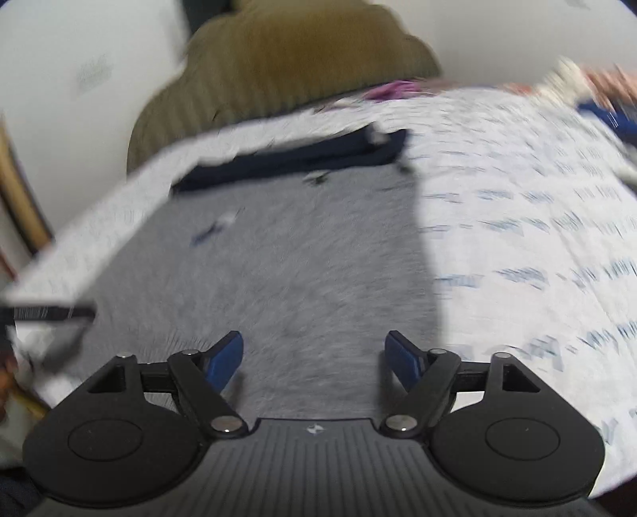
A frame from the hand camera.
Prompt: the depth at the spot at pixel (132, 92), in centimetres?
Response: Estimated at 86.5 centimetres.

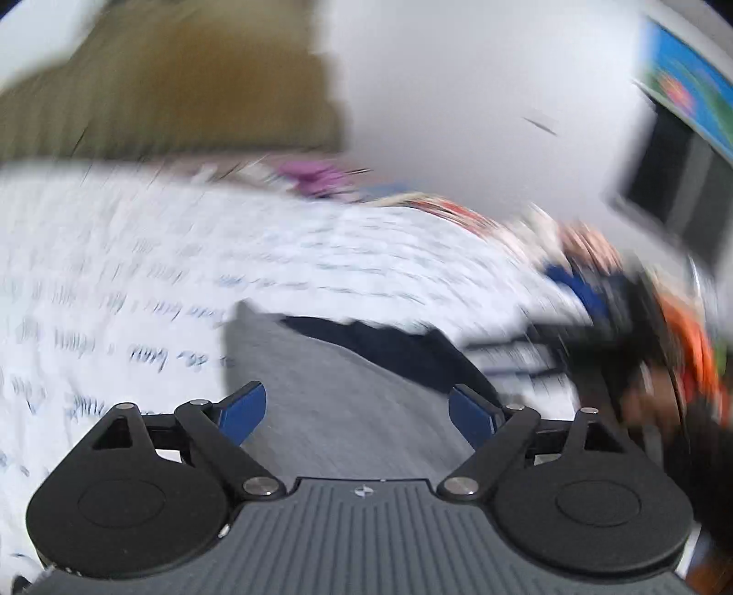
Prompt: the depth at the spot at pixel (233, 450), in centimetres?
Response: Estimated at 7.2 centimetres.

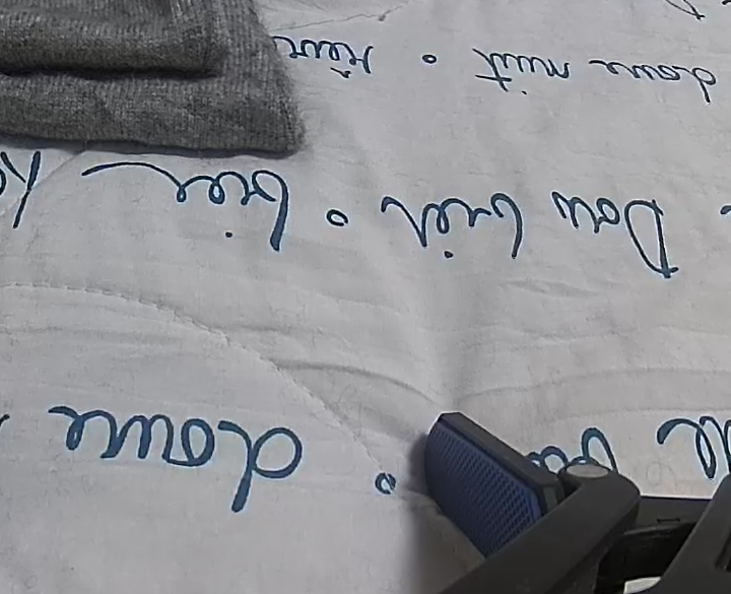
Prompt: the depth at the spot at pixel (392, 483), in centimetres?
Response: Estimated at 14.2 centimetres.

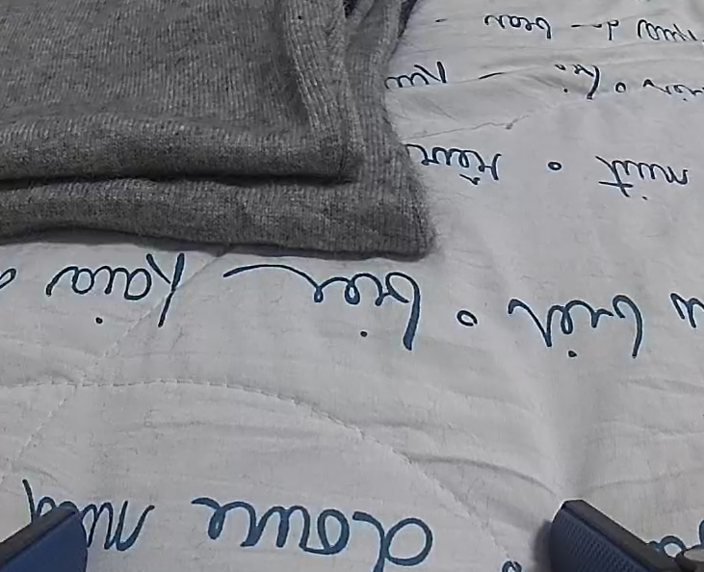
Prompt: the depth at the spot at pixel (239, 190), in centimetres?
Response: Estimated at 18.8 centimetres.

